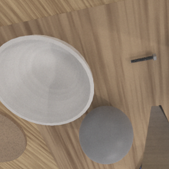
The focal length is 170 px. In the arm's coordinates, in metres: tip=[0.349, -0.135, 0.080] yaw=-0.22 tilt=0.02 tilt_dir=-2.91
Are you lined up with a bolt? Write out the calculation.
Bolt: at (145, 58)
Where the gripper would land: (142, 55)
Offset right in the image ≈ 0.002 m
Offset up in the image ≈ -0.001 m
Image right, in the arm's axes = (cos(yaw), sin(yaw)) = (cos(-0.22), sin(-0.22)) = (0.976, -0.218)
Image up, in the arm's axes = (-sin(yaw), cos(yaw)) = (0.218, 0.976)
Move = offset right × image right + offset up × image up = 0.002 × (0.976, -0.218) + (-0.001) × (0.218, 0.976) = (0.002, -0.001) m
Target = tip + move = (0.349, -0.135) + (0.002, -0.001) = (0.351, -0.136) m
Length of the move = √(0.002² + (-0.001)²) = 0.002 m
Lined up (within 0.02 m)? 0.002 < 0.02, so yes
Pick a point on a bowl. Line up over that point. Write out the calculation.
Bowl: at (42, 80)
Where the gripper would land: (142, 55)
Offset right in the image ≈ -0.104 m
Offset up in the image ≈ -0.025 m
Image right, in the arm's axes = (cos(yaw), sin(yaw)) = (cos(-0.22), sin(-0.22)) = (0.976, -0.218)
Image up, in the arm's axes = (-sin(yaw), cos(yaw)) = (0.218, 0.976)
Move = offset right × image right + offset up × image up = -0.104 × (0.976, -0.218) + (-0.025) × (0.218, 0.976) = (-0.107, -0.002) m
Target = tip + move = (0.349, -0.135) + (-0.107, -0.002) = (0.242, -0.137) m
Length of the move = √((-0.107)² + (-0.002)²) = 0.107 m
Already lined up (within 0.02 m)? 0.107 ≥ 0.02, so no
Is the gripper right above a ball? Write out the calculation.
Ball: at (106, 134)
Where the gripper would land: (142, 55)
Offset right in the image ≈ -0.036 m
Offset up in the image ≈ -0.056 m
Image right, in the arm's axes = (cos(yaw), sin(yaw)) = (cos(-0.22), sin(-0.22)) = (0.976, -0.218)
Image up, in the arm's axes = (-sin(yaw), cos(yaw)) = (0.218, 0.976)
Move = offset right × image right + offset up × image up = -0.036 × (0.976, -0.218) + (-0.056) × (0.218, 0.976) = (-0.047, -0.047) m
Target = tip + move = (0.349, -0.135) + (-0.047, -0.047) = (0.302, -0.182) m
Length of the move = √((-0.047)² + (-0.047)²) = 0.066 m
Lined up (within 0.02 m)? 0.066 ≥ 0.02, so no
